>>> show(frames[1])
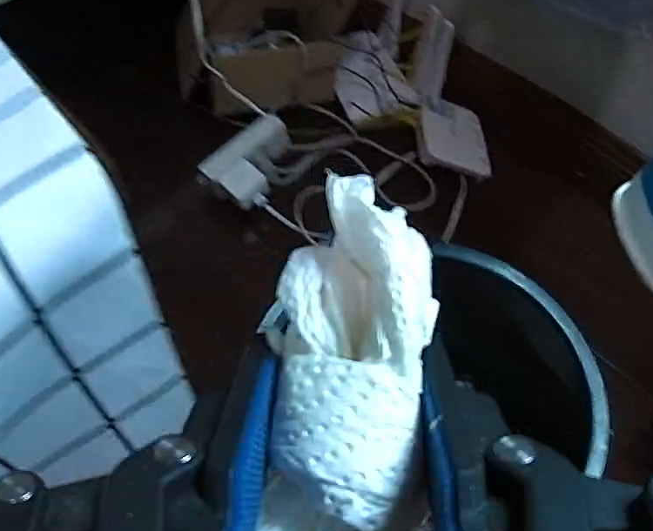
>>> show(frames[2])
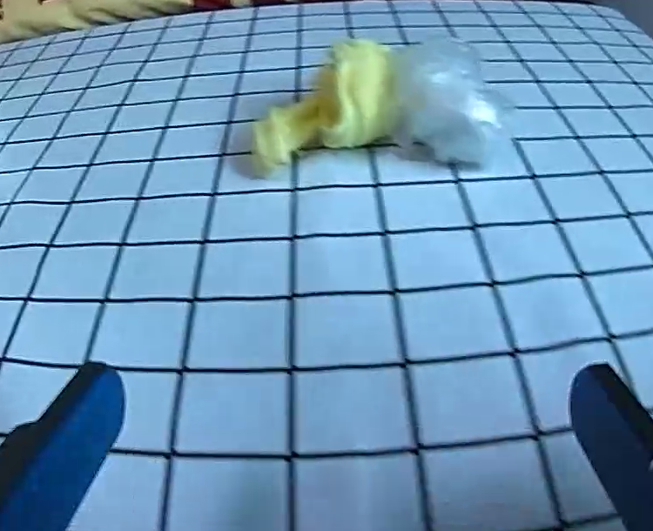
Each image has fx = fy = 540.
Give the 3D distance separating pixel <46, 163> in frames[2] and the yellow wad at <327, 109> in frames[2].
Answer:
Approximately 20.0 cm
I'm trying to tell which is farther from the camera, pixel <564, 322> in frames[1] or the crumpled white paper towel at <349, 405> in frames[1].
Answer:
Pixel <564, 322> in frames[1]
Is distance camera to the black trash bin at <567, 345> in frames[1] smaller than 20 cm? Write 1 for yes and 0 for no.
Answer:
0
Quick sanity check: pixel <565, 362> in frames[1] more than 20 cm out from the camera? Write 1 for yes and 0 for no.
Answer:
1
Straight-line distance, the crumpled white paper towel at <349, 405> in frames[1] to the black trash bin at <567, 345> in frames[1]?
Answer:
Approximately 30.8 cm
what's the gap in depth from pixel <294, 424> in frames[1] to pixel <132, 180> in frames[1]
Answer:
Approximately 62.8 cm
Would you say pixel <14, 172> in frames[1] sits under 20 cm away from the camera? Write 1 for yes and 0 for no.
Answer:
1
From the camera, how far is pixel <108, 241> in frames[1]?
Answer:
Approximately 15.0 cm
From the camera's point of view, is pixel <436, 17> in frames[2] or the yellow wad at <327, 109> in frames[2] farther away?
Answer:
Pixel <436, 17> in frames[2]
